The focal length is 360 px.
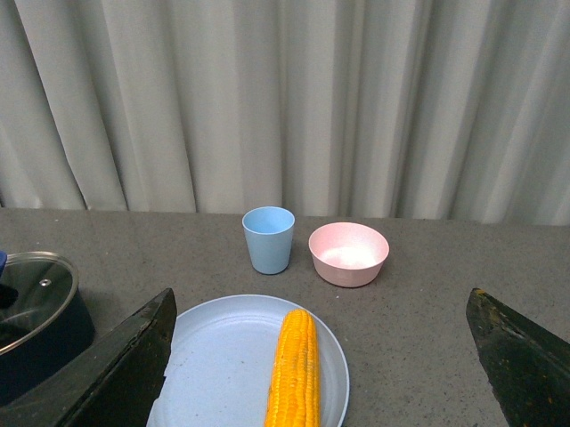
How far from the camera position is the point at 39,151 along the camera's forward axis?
66.4 cm

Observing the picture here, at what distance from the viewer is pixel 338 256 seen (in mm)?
583

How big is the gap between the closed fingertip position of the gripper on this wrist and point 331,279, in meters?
0.432

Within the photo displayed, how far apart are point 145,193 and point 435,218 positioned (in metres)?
0.579

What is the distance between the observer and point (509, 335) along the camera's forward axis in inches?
3.23

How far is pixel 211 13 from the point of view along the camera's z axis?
53.2 centimetres

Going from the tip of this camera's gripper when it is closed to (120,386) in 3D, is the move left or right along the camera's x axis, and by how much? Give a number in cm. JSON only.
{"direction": "left", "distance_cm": 4.2}

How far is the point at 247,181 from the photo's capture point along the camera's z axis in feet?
2.215

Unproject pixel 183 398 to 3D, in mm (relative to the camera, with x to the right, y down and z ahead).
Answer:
(-107, 189, 369)

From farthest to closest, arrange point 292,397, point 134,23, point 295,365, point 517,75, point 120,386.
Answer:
point 517,75
point 134,23
point 295,365
point 292,397
point 120,386

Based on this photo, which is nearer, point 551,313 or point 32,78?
point 551,313

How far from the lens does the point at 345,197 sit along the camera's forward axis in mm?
722

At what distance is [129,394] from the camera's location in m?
0.076

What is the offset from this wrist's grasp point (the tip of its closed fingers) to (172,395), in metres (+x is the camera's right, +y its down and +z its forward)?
(-0.127, 0.165, 0.272)

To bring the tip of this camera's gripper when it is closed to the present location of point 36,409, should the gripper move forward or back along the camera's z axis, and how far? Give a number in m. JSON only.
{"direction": "back", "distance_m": 0.041}

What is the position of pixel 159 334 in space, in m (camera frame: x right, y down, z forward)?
(-0.031, 0.029, 0.088)

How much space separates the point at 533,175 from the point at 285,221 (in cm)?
47.7

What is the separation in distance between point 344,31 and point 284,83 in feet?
0.414

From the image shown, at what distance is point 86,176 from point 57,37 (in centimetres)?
24.4

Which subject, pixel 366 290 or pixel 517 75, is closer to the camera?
pixel 366 290

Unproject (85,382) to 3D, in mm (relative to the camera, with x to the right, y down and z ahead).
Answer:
(-37, 30, 65)

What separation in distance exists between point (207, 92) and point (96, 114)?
0.210 m

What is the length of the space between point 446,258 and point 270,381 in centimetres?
37.7

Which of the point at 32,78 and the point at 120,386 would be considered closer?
the point at 120,386

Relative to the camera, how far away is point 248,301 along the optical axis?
1.515 feet

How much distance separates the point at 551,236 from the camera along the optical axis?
2.086 feet

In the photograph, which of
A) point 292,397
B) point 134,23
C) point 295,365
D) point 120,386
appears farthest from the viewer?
point 134,23
